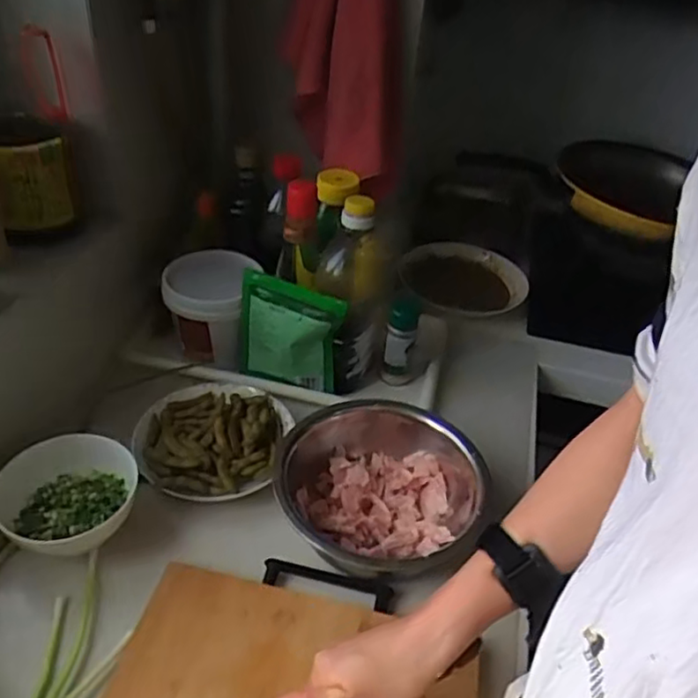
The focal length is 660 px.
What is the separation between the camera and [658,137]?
5.076 ft

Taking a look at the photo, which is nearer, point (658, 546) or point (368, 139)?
point (658, 546)

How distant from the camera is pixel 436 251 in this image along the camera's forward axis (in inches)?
44.92

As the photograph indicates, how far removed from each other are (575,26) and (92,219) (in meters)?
0.990

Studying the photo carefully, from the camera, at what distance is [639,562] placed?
0.268 m

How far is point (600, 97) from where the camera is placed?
139.3cm

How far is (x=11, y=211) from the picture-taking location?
0.743 m

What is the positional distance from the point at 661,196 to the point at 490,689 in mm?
901

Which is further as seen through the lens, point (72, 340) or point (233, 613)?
point (72, 340)

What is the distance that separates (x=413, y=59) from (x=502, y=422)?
1.671 ft

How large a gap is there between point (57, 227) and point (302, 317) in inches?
12.56

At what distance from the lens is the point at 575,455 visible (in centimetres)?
45.4

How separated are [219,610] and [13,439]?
388 mm

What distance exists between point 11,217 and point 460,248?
737mm

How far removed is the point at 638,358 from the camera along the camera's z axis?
0.399 m

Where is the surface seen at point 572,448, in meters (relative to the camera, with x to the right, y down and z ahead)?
(0.156, 0.069, 0.459)

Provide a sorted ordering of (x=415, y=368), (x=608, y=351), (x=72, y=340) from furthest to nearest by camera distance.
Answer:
1. (x=608, y=351)
2. (x=415, y=368)
3. (x=72, y=340)

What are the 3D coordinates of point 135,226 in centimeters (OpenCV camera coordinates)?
(-29.0, -16.5, 88.9)

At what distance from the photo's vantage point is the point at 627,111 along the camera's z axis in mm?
1464

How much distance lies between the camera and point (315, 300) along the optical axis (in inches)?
30.09

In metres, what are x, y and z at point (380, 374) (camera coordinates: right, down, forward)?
(0.042, 0.035, 0.888)

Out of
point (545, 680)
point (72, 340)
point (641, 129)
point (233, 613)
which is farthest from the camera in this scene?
point (641, 129)

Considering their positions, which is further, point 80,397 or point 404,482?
point 80,397
